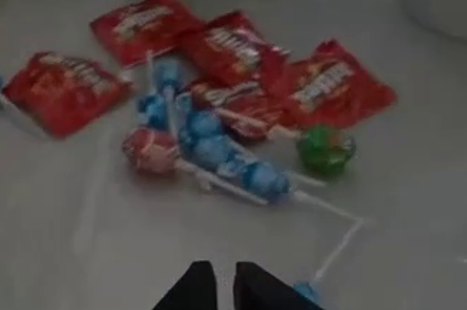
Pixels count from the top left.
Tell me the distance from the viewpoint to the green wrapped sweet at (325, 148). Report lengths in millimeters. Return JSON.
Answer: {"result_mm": 265}
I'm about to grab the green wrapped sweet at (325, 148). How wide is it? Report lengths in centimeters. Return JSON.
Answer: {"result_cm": 3.0}
